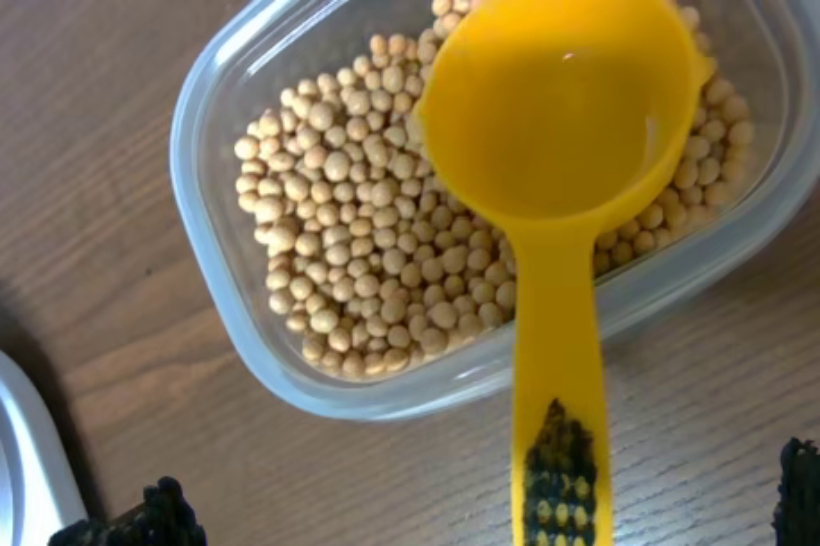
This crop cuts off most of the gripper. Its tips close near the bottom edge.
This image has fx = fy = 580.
The TCP, moving up or down in the tool frame to center on the bright yellow scoop seen at 570,77, needs to go 6.6 cm up.
The lateral correction needed for the bright yellow scoop seen at 570,77 is to the right.
Along where the gripper points, the separation between its tips and the bright yellow scoop seen at 570,77 is 9.1 cm.
